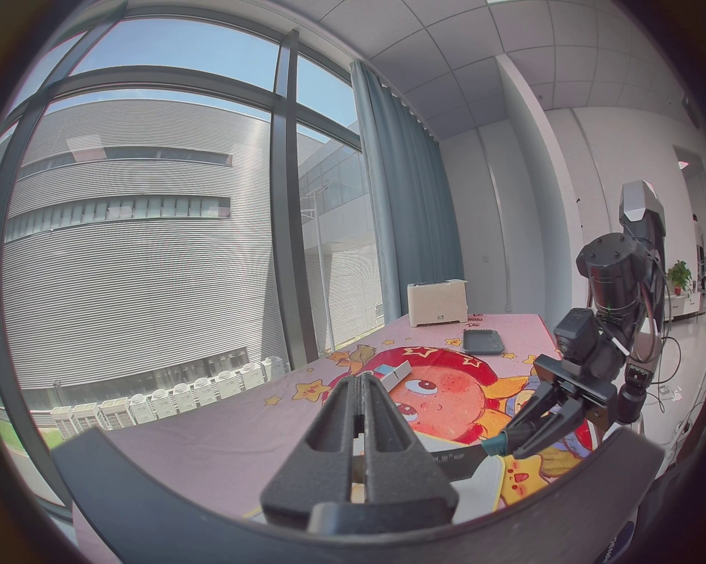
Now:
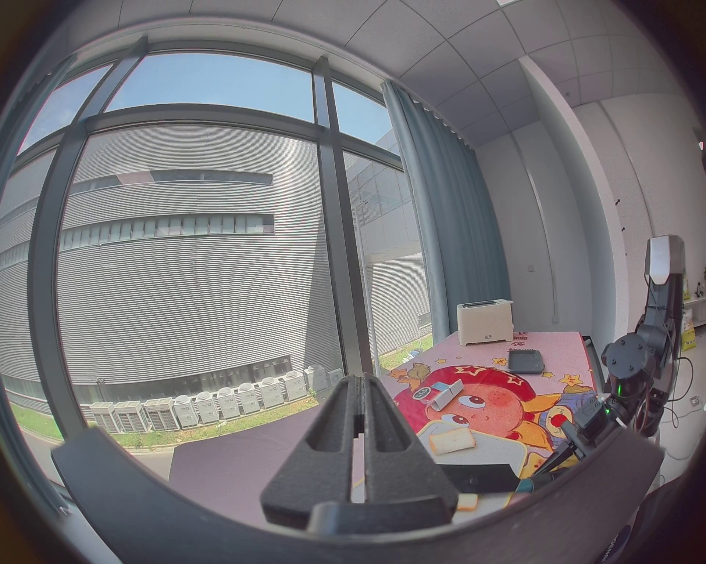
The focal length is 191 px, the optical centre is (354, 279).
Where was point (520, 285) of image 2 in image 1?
[474, 275]
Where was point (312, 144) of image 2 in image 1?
[268, 115]
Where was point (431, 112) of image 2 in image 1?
[399, 98]
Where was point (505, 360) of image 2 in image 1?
[459, 340]
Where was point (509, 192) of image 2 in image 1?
[468, 185]
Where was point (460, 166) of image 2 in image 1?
[421, 154]
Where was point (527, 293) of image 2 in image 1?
[481, 283]
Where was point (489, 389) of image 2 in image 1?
[442, 371]
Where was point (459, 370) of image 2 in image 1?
[408, 352]
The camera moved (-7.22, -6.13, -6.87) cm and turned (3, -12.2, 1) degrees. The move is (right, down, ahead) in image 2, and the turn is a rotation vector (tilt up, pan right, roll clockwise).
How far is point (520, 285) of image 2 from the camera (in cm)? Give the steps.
Match in image 1: (474, 275)
Lens distortion: too large to triangulate
Depth by eye ≈ 229.1 cm
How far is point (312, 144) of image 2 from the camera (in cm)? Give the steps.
Match in image 1: (268, 115)
Lens distortion: too large to triangulate
Depth by eye ≈ 104.5 cm
